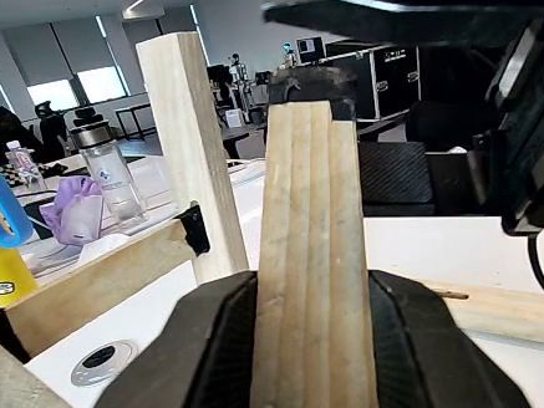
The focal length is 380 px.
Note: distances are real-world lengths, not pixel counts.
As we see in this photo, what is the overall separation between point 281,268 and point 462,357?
0.049 m

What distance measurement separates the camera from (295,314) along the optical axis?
87mm

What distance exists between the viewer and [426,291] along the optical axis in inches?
2.90

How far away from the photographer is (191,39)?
0.733 feet

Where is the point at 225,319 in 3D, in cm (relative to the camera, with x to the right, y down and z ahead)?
(-0.9, 2.2, 7.0)

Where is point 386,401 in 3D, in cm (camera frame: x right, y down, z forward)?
(2.2, 3.9, 6.8)

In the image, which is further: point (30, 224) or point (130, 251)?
point (30, 224)

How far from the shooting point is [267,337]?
0.278 ft

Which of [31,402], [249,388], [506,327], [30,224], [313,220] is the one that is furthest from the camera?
[30,224]

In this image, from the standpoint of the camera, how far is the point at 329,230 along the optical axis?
0.100 metres

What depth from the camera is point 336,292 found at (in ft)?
0.292

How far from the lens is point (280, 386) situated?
0.255 feet

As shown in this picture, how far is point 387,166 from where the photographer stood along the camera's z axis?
0.138 metres

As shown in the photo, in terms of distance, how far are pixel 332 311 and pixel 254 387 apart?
25 mm

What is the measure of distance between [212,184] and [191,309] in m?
0.157

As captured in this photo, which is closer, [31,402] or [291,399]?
[291,399]

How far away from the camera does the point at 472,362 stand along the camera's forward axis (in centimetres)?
5.5

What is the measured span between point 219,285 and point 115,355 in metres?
0.329

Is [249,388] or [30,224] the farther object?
[30,224]

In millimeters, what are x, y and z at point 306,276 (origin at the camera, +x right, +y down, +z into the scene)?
(9, 18, 93)

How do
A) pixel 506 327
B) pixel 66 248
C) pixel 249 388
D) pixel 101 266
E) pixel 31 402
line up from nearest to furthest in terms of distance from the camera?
pixel 249 388 → pixel 31 402 → pixel 101 266 → pixel 506 327 → pixel 66 248

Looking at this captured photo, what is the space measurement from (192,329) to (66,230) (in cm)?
70.7

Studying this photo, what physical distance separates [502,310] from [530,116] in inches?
7.73
